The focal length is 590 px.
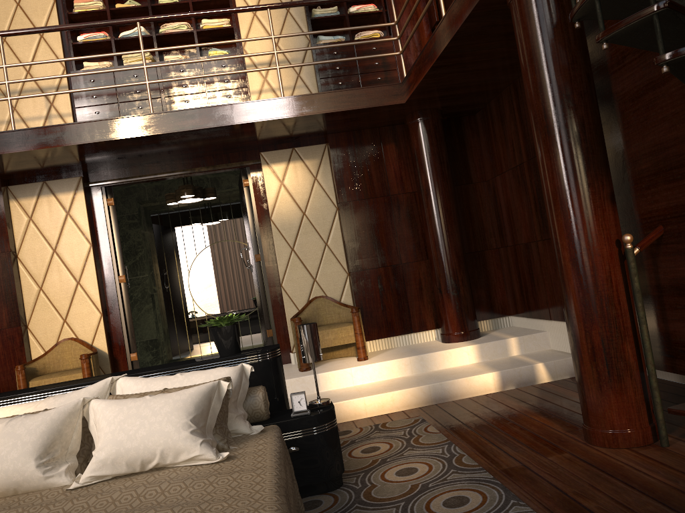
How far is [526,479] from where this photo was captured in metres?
2.46

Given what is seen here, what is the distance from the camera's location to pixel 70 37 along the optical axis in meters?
5.14

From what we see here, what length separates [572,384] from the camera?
395 cm

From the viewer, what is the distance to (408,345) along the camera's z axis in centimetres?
513

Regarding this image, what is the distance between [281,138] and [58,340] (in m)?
2.50

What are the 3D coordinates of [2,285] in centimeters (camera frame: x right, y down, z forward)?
(-273, 23, 476)

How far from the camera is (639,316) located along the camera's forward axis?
2592 millimetres

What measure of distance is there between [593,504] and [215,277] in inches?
213

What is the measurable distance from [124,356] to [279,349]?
8.58 ft

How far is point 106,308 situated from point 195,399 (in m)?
3.21

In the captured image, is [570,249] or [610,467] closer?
[610,467]

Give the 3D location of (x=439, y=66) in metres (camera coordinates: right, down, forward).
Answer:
(0.63, -1.24, 3.85)

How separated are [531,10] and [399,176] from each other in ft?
8.31

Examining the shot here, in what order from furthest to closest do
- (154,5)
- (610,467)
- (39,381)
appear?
(154,5)
(39,381)
(610,467)

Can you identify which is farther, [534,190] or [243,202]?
[243,202]

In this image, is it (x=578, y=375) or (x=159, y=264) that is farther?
(x=159, y=264)

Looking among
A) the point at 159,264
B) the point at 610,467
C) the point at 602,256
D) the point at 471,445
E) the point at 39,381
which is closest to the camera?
the point at 610,467

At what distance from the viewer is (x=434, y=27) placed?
5424 millimetres

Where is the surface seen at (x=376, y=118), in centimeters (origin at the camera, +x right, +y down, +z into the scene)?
(29, -114, 491)

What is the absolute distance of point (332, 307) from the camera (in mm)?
5012

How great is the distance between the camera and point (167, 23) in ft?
18.0

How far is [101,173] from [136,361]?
1.65 metres

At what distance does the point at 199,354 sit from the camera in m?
6.87
